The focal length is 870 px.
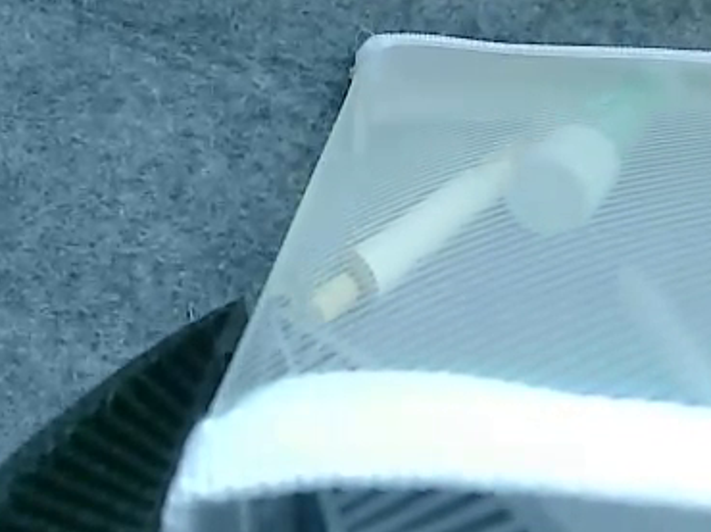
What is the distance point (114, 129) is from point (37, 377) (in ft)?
0.267

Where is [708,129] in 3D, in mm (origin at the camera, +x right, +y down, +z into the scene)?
(103, -41, 264)

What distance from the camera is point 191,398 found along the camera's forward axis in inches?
4.52

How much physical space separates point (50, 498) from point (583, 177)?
0.664 ft

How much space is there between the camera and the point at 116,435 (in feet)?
0.343

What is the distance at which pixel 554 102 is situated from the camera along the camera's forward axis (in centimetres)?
26.3

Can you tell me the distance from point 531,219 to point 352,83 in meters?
0.070

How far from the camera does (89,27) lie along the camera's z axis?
0.893 ft

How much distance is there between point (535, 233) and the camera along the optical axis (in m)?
0.260

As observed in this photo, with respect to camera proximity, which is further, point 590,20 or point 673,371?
point 590,20

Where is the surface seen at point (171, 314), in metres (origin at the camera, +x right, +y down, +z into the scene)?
(-0.057, 0.015, 0.268)

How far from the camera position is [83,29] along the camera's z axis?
27.2 cm

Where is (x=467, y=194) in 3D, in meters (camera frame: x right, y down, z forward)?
(0.033, -0.021, 0.259)

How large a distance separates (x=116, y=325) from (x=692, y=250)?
0.568 feet

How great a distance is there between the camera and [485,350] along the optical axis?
255mm

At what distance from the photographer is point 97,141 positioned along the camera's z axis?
0.270 meters

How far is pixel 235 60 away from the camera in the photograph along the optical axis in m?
0.274

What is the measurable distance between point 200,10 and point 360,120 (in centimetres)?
6.5
